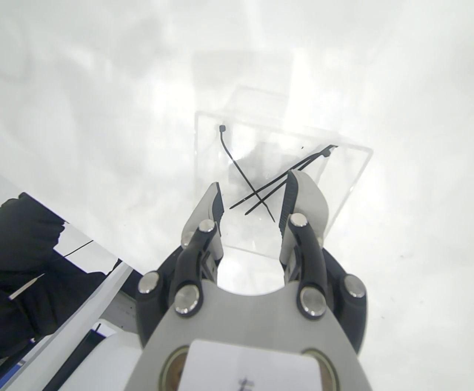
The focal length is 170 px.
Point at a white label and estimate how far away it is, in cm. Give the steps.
Position in the image: (214, 366)
Edge pixels: (185, 365), (318, 365)
Apparent span = 318 - 185 = 133 px
Real span ≈ 3.6 cm
Distance = focal length · real span / apparent span = 170 · 3.6 / 133 = 4.6 cm
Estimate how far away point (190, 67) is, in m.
0.111
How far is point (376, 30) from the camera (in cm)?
9.2
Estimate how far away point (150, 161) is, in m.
0.147
